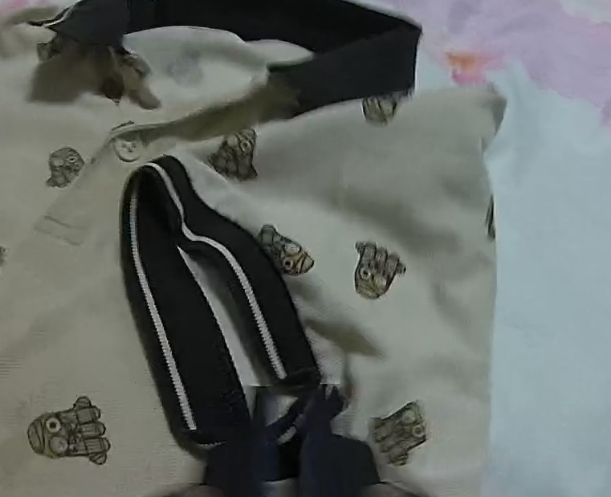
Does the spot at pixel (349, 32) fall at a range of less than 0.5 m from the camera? Yes
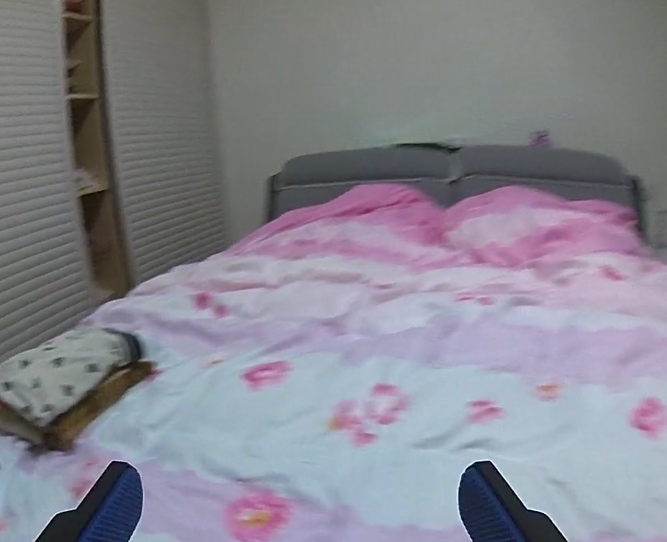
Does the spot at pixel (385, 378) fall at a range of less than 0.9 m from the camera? Yes
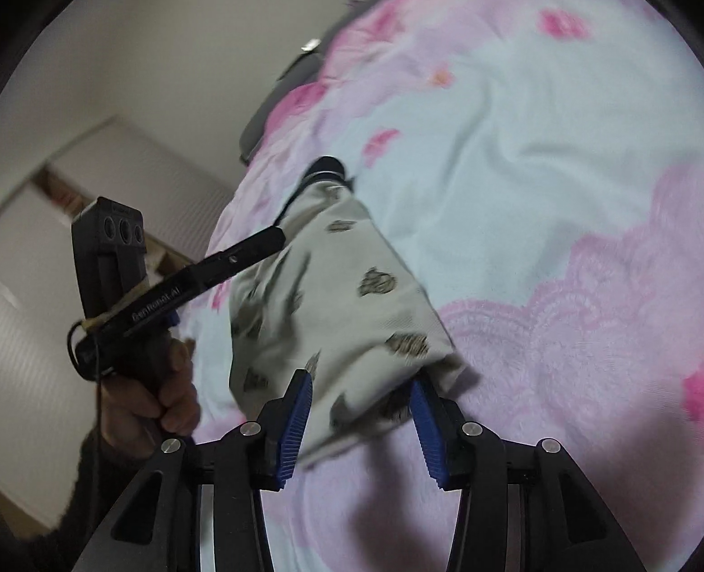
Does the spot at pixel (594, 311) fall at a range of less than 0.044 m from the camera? No
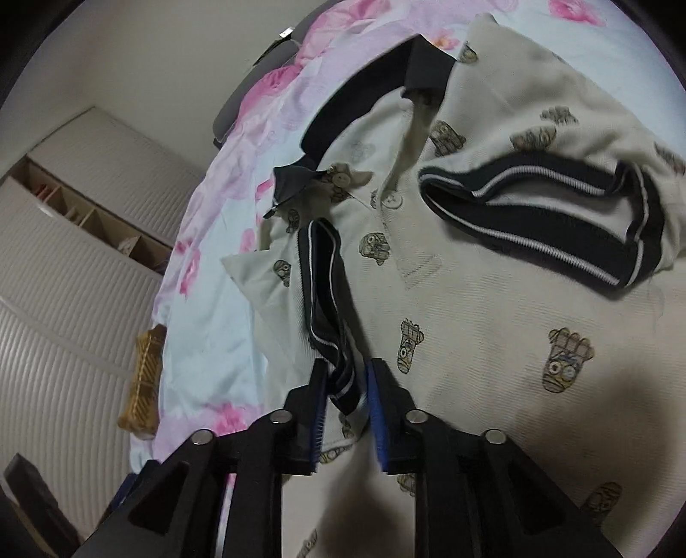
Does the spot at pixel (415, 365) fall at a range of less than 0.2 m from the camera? Yes
